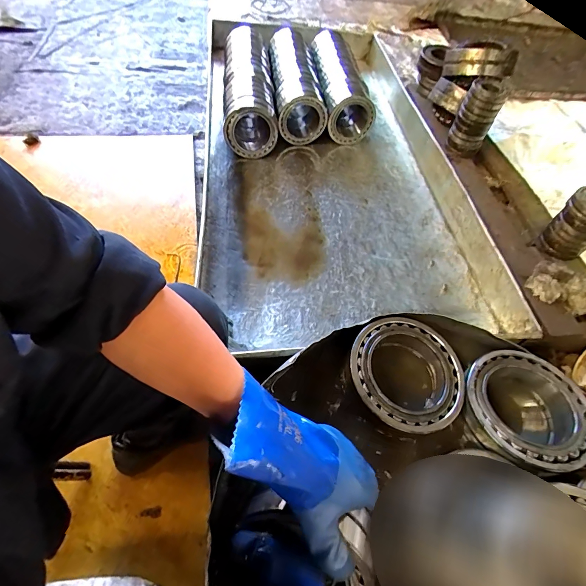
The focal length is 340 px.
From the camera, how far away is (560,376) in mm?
480

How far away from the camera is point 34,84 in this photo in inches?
52.14

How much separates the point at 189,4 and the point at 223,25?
733mm

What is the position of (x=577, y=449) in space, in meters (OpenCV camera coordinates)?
(0.356, 0.195, 0.421)

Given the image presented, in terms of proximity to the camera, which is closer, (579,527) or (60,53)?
(579,527)

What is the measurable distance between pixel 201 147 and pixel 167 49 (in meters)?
0.676

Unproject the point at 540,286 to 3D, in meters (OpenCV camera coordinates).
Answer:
(0.636, -0.016, 0.865)

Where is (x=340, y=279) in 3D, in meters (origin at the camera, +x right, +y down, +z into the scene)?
(0.120, -0.034, 0.854)

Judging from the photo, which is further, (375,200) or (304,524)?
(375,200)

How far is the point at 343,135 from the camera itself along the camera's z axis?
110.3 centimetres

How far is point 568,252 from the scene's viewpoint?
0.928m

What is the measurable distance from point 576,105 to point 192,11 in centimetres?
186.6

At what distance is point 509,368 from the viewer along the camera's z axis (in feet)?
1.648

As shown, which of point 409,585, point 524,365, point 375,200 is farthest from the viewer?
point 375,200

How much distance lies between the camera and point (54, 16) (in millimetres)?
1592

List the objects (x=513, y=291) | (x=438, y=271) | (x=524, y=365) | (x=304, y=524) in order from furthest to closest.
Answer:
1. (x=438, y=271)
2. (x=513, y=291)
3. (x=524, y=365)
4. (x=304, y=524)

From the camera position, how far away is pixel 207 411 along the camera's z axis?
1.052 ft

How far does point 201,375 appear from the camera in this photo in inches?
12.34

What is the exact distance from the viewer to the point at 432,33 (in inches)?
56.87

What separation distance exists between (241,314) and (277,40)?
970 mm

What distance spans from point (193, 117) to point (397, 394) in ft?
4.166

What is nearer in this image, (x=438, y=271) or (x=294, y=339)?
(x=294, y=339)

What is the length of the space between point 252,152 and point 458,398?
87.7cm
